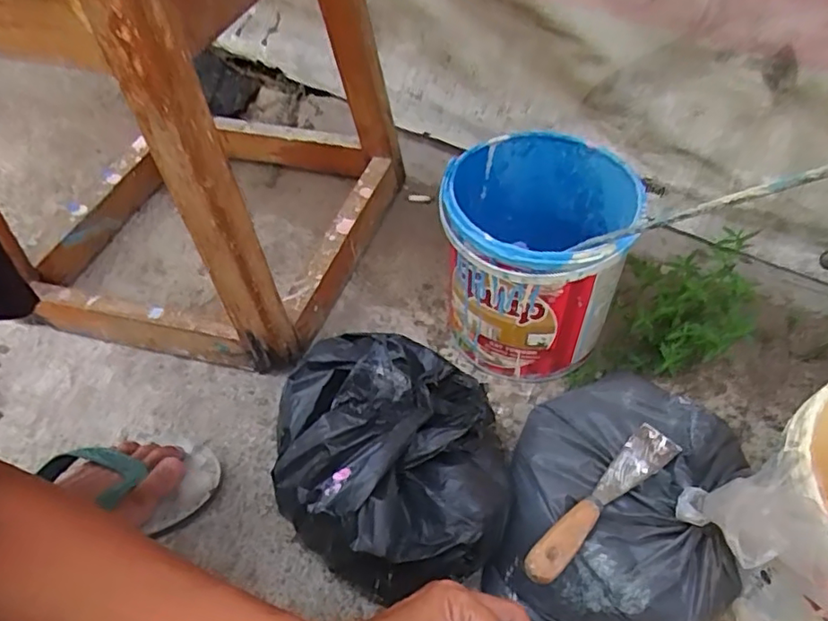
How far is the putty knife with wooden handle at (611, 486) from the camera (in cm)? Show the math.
Endpoints: (664, 435), (527, 574)
Actual size ≈ 15.7 cm
Size in the image = √((664 − 527)² + (574 − 435)²) = 195 px
Focal length ≈ 590 px
Distance from the camera = focal length × actual size / size in the image = 590 × 15.7 / 195 = 47.5 cm
